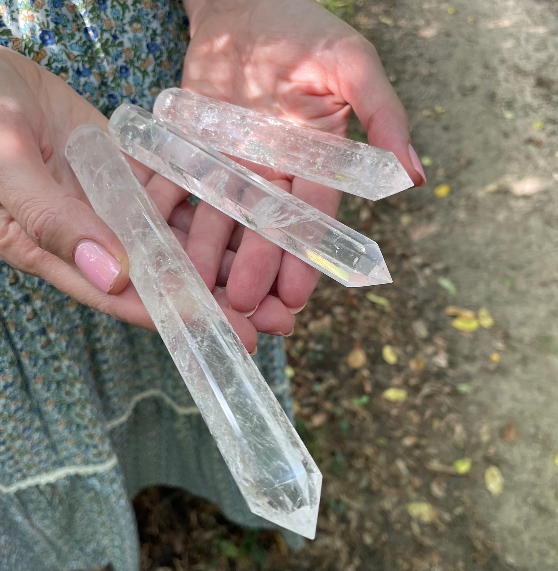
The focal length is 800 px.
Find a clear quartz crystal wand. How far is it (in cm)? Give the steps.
Position in the image: (202, 342)
Endpoints: (80, 128), (311, 536)
Span in the image = √((311 - 80)² + (536 - 128)²) = 469 px
Actual span ≈ 15.0 cm
Distance = focal length · actual span / span in the image = 800 · 15.0 / 469 = 25.6 cm
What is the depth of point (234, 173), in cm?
30.0
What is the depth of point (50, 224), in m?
0.253
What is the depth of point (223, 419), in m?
0.244
